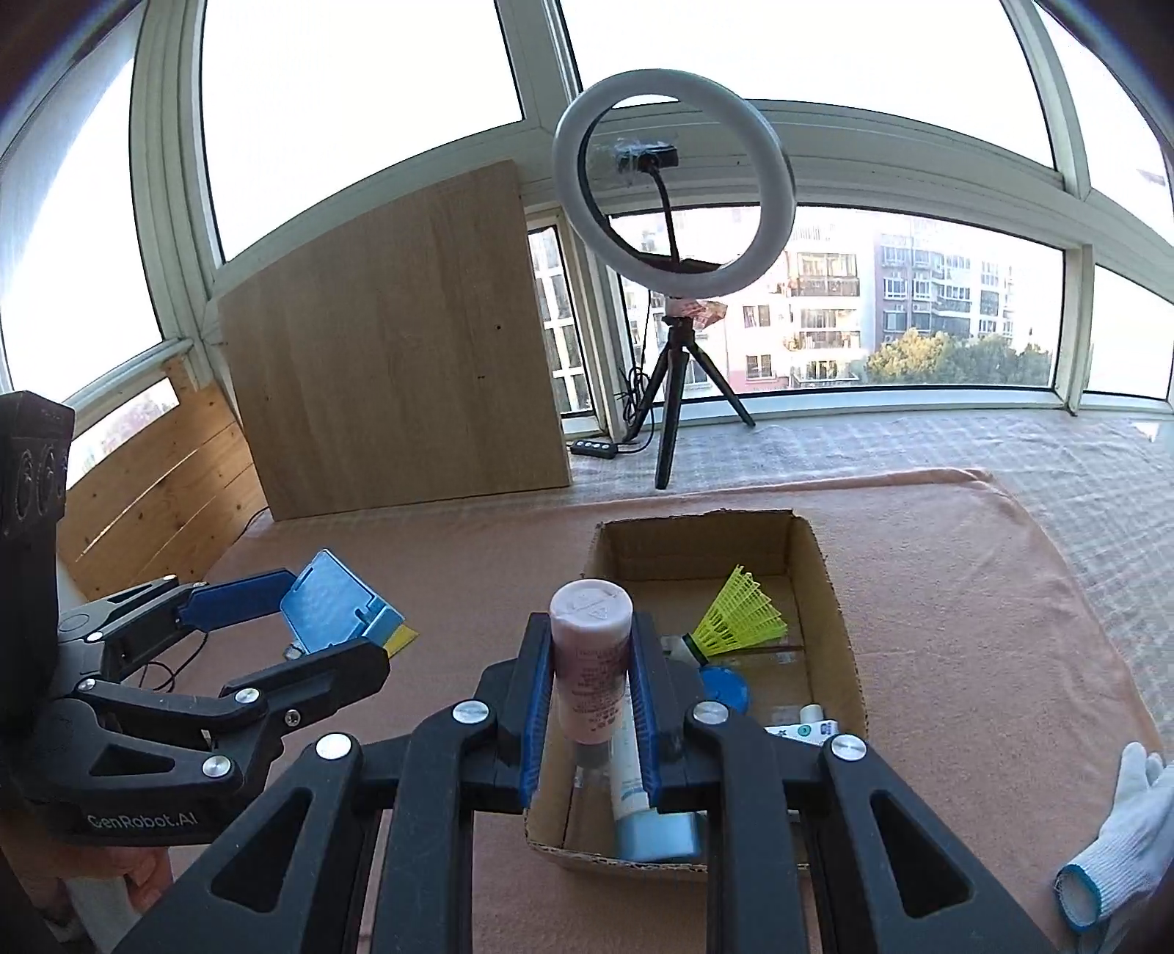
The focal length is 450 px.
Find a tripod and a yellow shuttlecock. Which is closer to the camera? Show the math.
Tripod: at (682, 343), depth ≈ 49.4 cm
Yellow shuttlecock: at (739, 621), depth ≈ 28.6 cm
Compare the depths: 28.6 < 49.4
Closer to the camera: yellow shuttlecock
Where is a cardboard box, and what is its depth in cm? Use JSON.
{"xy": [674, 564], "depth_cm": 37.8}
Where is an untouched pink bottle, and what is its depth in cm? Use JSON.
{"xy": [588, 610], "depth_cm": 10.5}
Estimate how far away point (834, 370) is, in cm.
59.8
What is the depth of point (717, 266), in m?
0.401
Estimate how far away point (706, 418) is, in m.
0.632
